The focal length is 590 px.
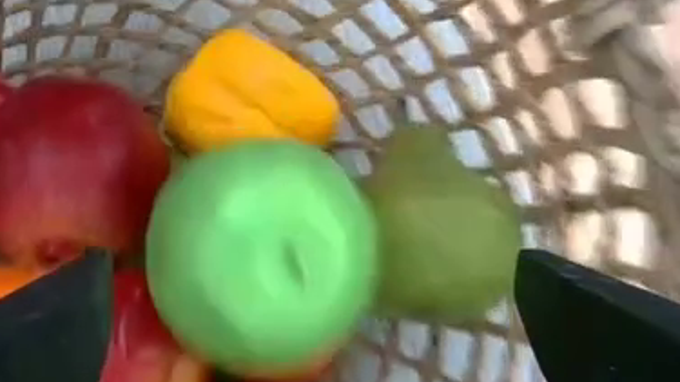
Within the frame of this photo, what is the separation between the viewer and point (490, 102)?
0.807 feet

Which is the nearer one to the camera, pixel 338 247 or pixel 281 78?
pixel 338 247

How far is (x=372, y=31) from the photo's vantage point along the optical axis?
274mm

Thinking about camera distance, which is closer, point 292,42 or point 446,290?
point 446,290

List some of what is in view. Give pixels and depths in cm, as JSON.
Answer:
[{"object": "green pear", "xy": [441, 232], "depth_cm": 21.2}, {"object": "yellow fruit", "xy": [245, 93], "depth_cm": 23.9}, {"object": "green apple", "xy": [260, 257], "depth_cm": 17.9}]

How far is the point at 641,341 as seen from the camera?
82 millimetres

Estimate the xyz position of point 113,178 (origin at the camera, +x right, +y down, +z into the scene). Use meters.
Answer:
(-0.084, -0.005, 0.211)

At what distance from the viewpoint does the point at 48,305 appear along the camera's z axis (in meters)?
0.08

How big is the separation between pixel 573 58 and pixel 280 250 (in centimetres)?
10.6

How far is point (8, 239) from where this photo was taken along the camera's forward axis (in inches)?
8.04

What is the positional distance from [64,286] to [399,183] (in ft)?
0.52

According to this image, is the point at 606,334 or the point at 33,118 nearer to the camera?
the point at 606,334

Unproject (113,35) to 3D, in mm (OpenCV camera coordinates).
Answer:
(-123, -84, 303)

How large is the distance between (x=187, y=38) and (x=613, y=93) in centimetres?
21.3

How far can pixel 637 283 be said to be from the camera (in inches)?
7.19

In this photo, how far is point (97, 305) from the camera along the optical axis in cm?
9.0

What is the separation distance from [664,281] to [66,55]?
289mm

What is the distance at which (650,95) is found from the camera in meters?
0.16
